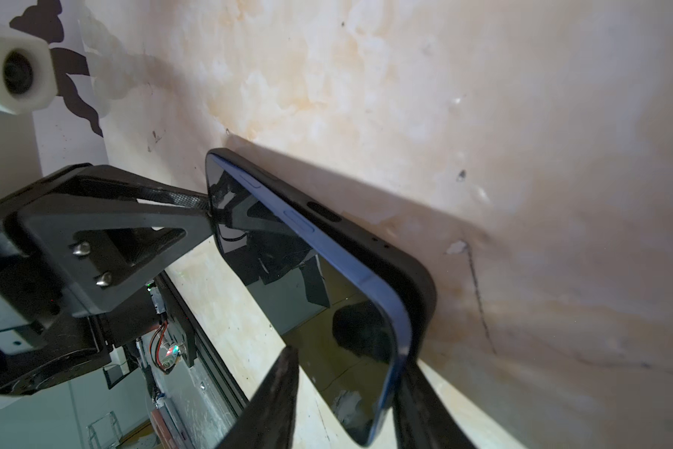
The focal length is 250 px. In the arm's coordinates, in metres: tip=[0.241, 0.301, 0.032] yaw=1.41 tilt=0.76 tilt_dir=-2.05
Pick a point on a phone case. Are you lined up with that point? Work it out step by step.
Phone case: at (406, 264)
Spot straight below the gripper: (339, 357)
Offset right in the image ≈ 0.018 m
Offset up in the image ≈ 0.035 m
Image right, in the arm's axes = (cos(yaw), sin(yaw)) = (cos(1.41), sin(1.41)) = (0.160, 0.987)
Image up, in the arm's axes = (-sin(yaw), cos(yaw)) = (-0.987, 0.160)
Move = offset right × image right + offset up × image up = 0.018 × (0.160, 0.987) + 0.035 × (-0.987, 0.160) = (-0.032, 0.023) m
Goal = tip + move = (0.241, 0.301) + (-0.032, 0.023) = (0.209, 0.324) m
Length of the move = √((-0.032)² + 0.023²) = 0.039 m
Lined up (within 0.02 m)? 0.039 ≥ 0.02, so no
